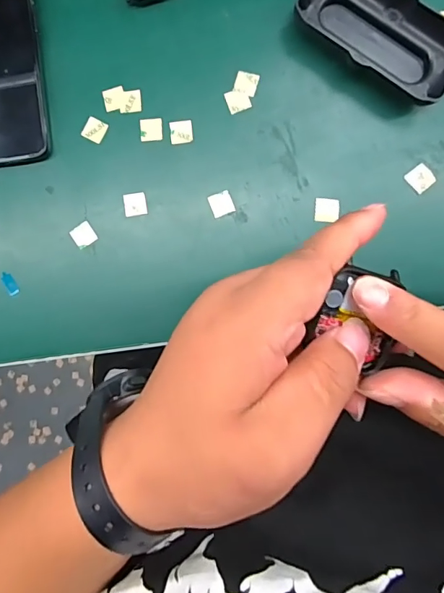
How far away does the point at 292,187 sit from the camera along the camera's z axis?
30.8cm

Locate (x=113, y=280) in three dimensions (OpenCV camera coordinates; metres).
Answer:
(-0.077, -0.012, 0.311)

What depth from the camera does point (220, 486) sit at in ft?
0.56

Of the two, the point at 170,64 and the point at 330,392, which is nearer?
the point at 330,392

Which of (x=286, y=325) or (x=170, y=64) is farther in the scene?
(x=170, y=64)

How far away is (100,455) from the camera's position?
0.661 ft

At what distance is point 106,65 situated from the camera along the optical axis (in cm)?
29.1

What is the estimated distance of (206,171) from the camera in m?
0.31

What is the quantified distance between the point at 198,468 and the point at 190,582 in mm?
97

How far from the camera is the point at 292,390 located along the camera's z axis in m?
0.17

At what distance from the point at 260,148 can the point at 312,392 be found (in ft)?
0.62

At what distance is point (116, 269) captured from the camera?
1.019ft

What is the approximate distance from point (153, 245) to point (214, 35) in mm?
156

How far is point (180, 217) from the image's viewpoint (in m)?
0.31

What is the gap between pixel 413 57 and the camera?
0.30 metres

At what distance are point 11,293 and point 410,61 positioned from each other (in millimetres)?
320

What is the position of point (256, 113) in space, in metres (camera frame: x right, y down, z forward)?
(0.025, -0.129, 0.302)

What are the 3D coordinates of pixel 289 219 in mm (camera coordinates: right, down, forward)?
(46, -55, 310)

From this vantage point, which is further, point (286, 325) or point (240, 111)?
point (240, 111)

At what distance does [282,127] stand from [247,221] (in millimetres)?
70
